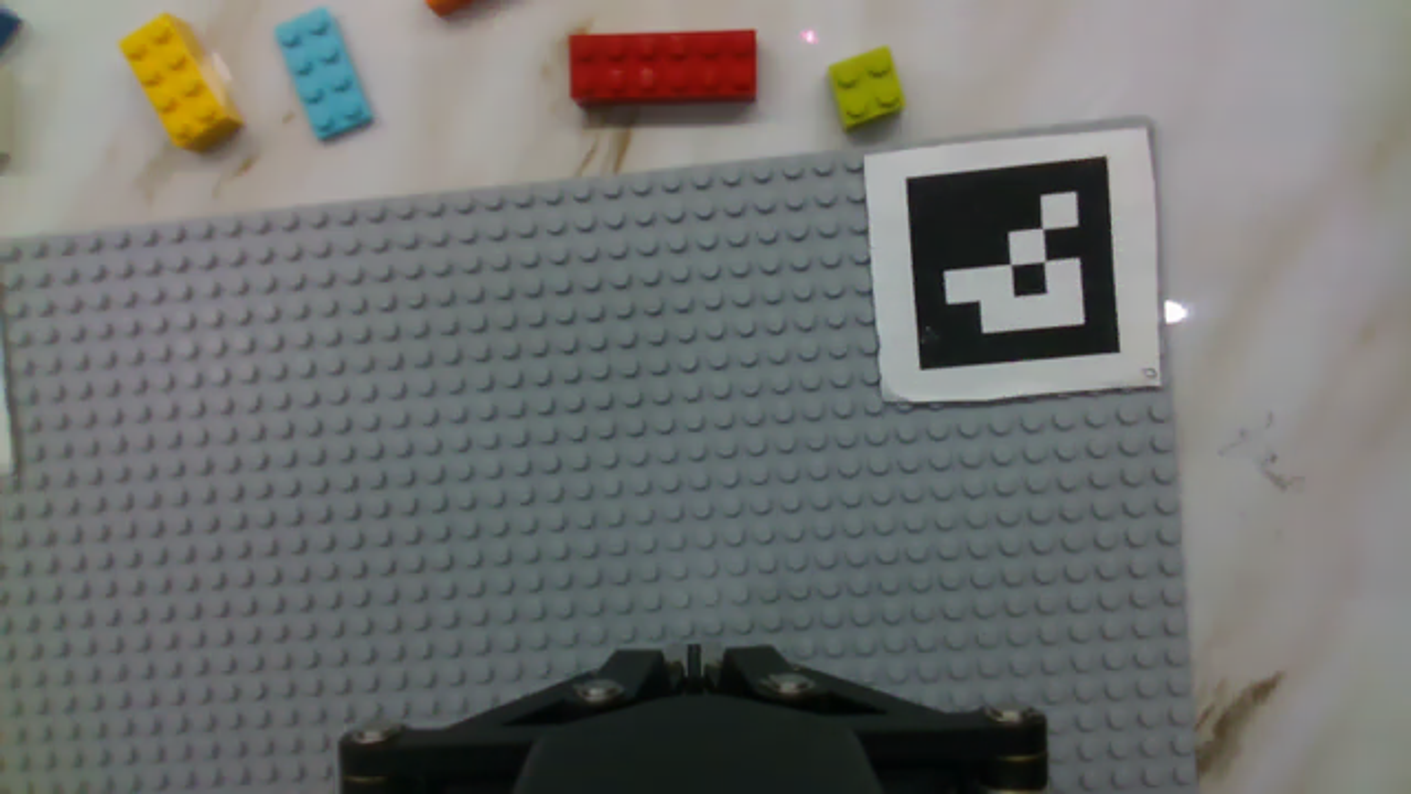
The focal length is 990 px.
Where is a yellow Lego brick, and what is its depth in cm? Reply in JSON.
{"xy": [188, 95], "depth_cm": 26.3}
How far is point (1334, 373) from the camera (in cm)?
25.6
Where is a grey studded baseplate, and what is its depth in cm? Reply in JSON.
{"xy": [457, 440], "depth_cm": 26.8}
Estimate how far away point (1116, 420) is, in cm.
25.9
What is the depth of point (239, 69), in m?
0.27
